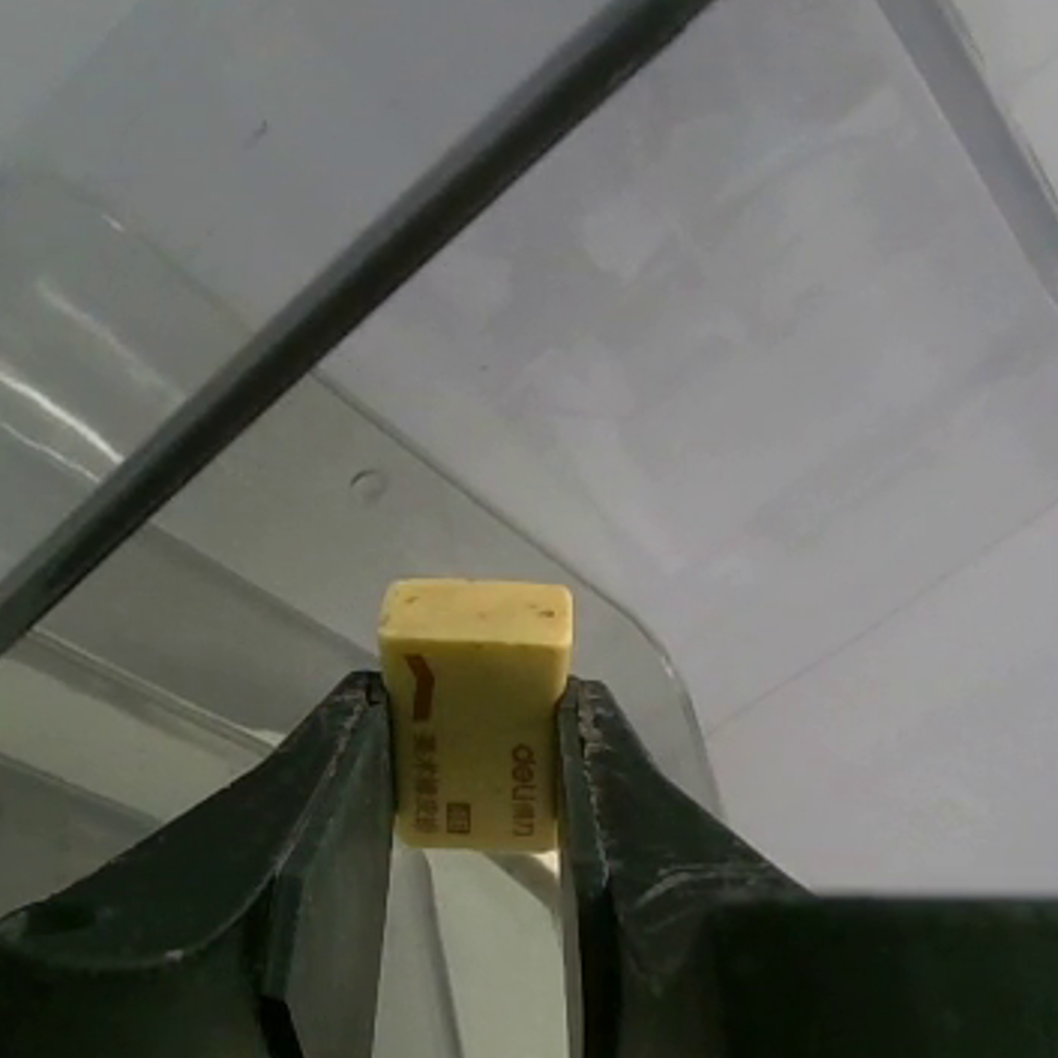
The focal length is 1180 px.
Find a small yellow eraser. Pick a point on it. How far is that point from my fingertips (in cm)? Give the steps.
Where the fingertips would meet: pixel (477, 704), depth: about 14.9 cm
Small yellow eraser: pixel (472, 648), depth: about 13.3 cm
Ahead = object depth - fingertip depth = 13.3 - 14.9 = -1.6 cm
Right of the fingertips: about 0.0 cm
Down from the fingertips: about -0.8 cm
Straight-line distance = sqrt(ahead^2 + right^2 + down^2) = sqrt((-1.6)^2 + 0.0^2 + (-0.8)^2) = 1.8 cm
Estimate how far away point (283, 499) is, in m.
0.309
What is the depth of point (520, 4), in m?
0.232
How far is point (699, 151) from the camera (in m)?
0.258
